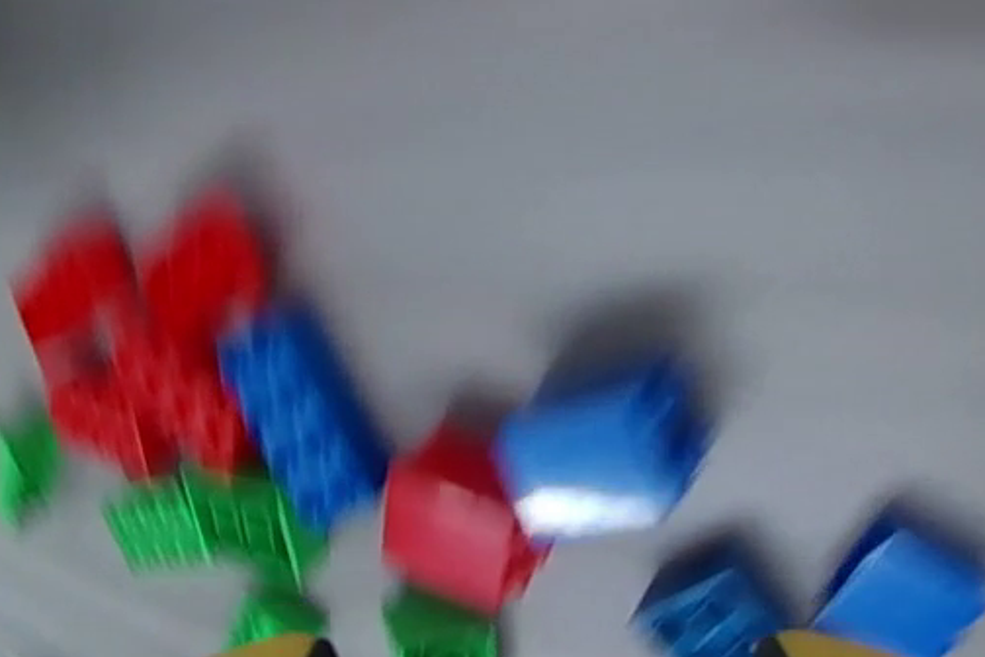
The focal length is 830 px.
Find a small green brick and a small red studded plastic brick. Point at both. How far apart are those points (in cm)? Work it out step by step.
Small green brick: pixel (442, 644), depth: about 24.1 cm
Small red studded plastic brick: pixel (454, 540), depth: about 21.4 cm
Difference in the image plane: about 4.6 cm
Depth difference = 24.1 - 21.4 = 2.7 cm
Straight-line distance = sqrt(difference in the image plane^2 + depth difference^2) = sqrt(4.6^2 + 2.7^2) = 5.3 cm
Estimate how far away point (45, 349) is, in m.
0.281
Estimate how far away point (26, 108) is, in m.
0.288
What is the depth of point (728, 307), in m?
0.203
